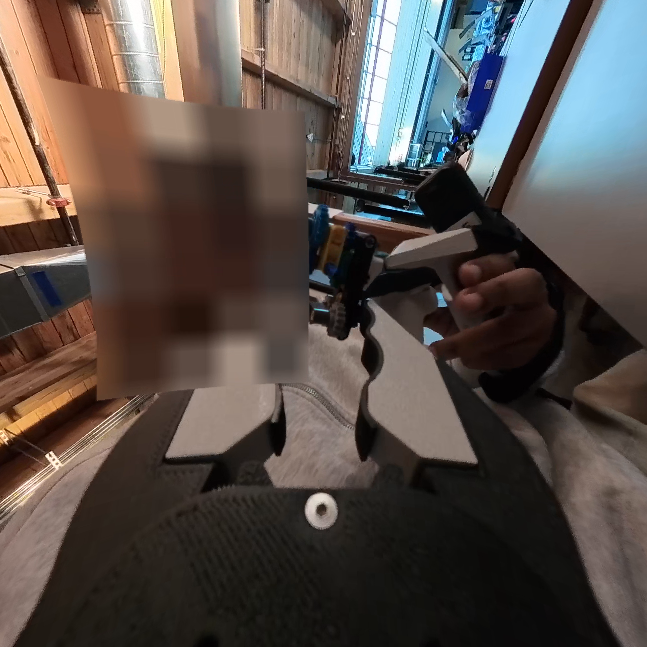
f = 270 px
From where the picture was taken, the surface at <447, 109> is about 4.93 m away.
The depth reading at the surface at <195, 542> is 0.05 m.
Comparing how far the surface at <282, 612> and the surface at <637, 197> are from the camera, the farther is the surface at <637, 197>.
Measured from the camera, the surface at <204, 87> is 2.06 m away.
